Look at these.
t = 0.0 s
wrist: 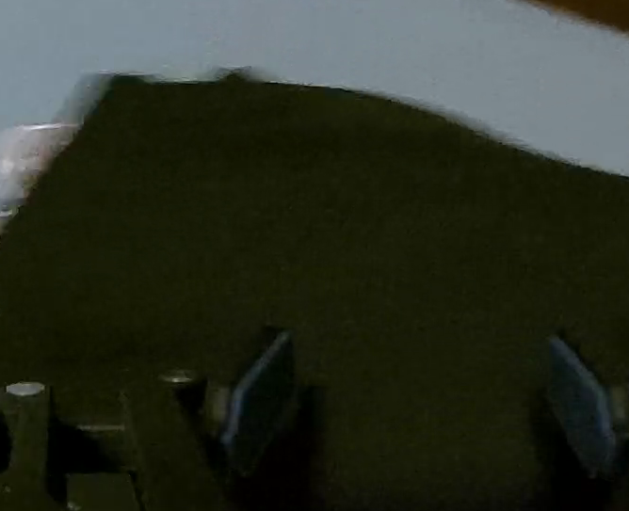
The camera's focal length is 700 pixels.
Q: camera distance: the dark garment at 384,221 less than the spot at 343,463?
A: No.
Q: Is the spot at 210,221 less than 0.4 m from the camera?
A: Yes.
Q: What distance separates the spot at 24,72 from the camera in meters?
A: ~0.338 m.
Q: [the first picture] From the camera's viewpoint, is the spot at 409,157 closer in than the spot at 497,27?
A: Yes.
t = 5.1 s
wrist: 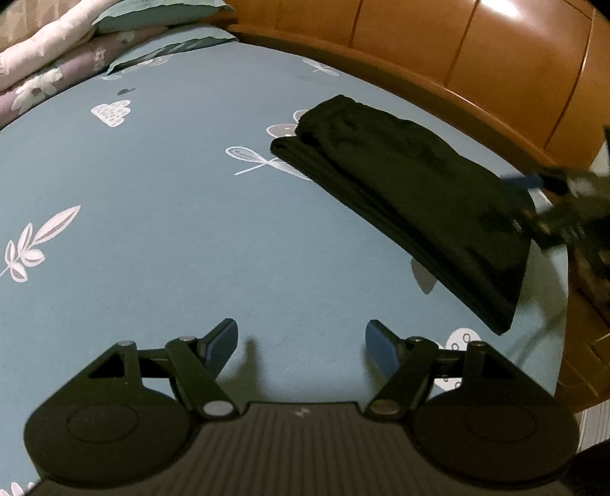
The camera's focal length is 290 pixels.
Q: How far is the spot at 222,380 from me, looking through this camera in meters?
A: ~0.166 m.
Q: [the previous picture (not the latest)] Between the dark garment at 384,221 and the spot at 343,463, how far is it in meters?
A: ~0.093 m.
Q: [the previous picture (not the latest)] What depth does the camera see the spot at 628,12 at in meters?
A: ~0.435 m.
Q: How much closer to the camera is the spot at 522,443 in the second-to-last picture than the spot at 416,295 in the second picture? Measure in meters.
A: 0.040 m.
